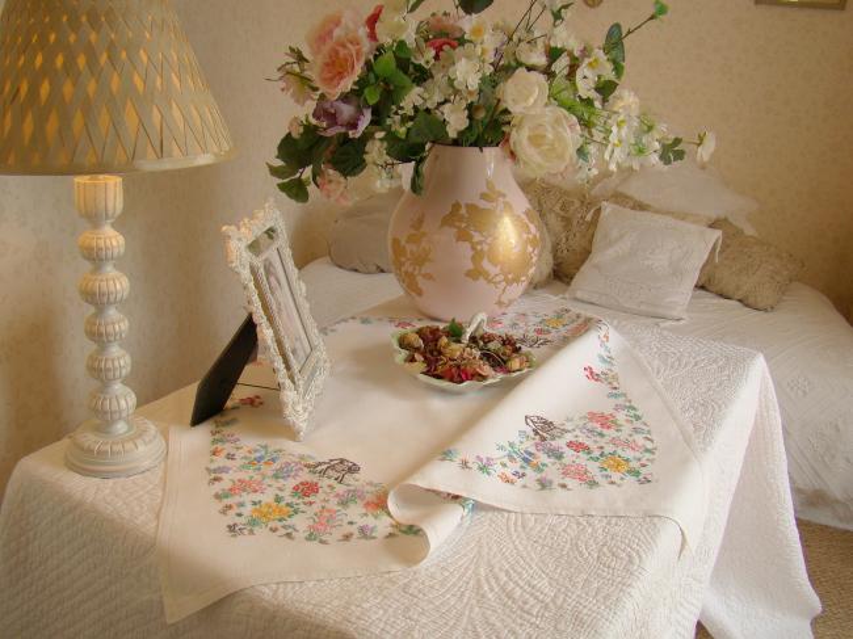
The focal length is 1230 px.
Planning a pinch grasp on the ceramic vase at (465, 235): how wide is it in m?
0.24

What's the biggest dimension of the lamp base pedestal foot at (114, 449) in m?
0.13

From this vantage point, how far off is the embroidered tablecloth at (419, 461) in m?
1.65

